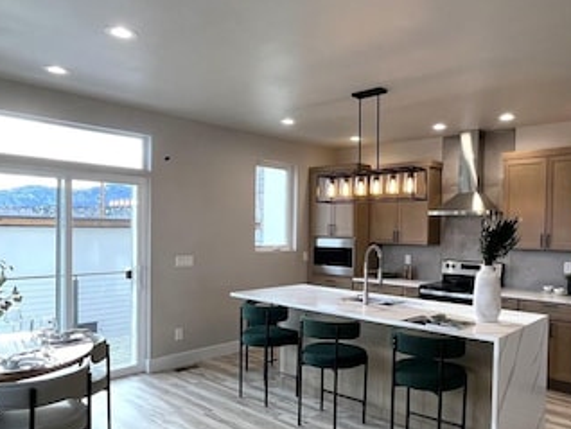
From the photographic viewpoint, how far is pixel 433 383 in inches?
121

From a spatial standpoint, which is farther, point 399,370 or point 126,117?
point 126,117

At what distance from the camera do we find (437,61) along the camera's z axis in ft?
11.2

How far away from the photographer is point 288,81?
159 inches

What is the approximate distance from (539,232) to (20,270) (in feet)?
17.0

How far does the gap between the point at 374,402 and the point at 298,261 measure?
3.17 m

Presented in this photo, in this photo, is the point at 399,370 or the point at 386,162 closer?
the point at 399,370

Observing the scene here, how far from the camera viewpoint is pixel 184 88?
4430mm

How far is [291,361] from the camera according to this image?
488 cm

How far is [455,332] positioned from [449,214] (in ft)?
9.36

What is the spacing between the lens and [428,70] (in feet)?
11.9

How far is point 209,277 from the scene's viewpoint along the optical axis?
5.82m

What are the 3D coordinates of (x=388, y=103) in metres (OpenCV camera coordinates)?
(1.04, -1.08, 4.60)

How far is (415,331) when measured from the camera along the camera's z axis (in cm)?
343

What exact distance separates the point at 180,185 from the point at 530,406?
4152 millimetres

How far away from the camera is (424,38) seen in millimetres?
3018

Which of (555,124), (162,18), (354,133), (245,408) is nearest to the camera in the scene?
(162,18)

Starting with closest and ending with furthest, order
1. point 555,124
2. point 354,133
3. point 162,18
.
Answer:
1. point 162,18
2. point 555,124
3. point 354,133

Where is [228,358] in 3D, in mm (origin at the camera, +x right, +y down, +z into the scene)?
(-656, 1782, 5835)

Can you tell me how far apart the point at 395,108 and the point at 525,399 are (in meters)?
2.96

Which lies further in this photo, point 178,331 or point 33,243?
point 178,331

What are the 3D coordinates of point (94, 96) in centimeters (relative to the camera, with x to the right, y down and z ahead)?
(-180, -113, 484)

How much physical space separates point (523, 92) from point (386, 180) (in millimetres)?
1480
